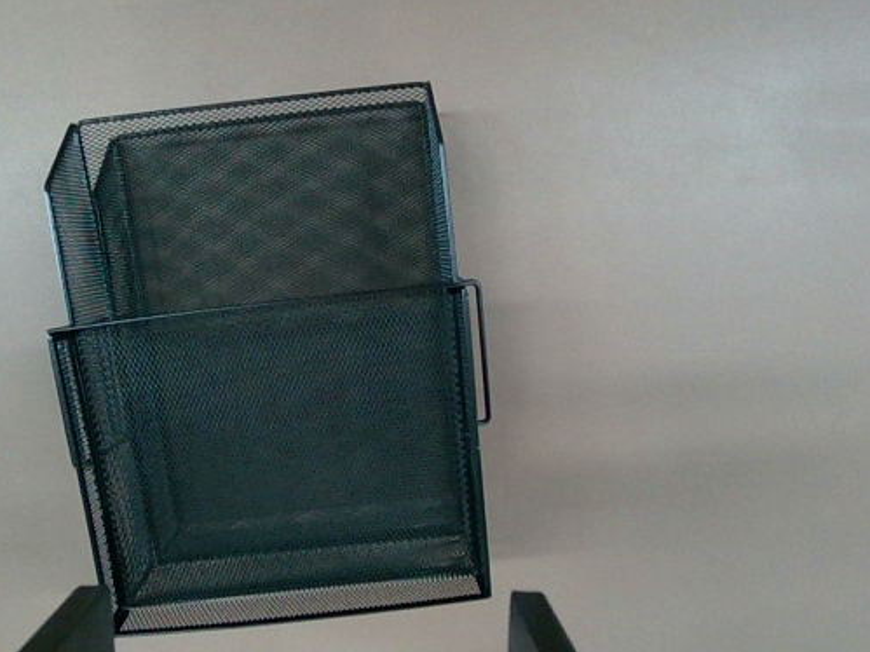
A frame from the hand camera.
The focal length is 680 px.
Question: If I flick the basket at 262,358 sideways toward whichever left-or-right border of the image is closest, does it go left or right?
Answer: left

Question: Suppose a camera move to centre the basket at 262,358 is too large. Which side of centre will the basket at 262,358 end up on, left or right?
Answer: right

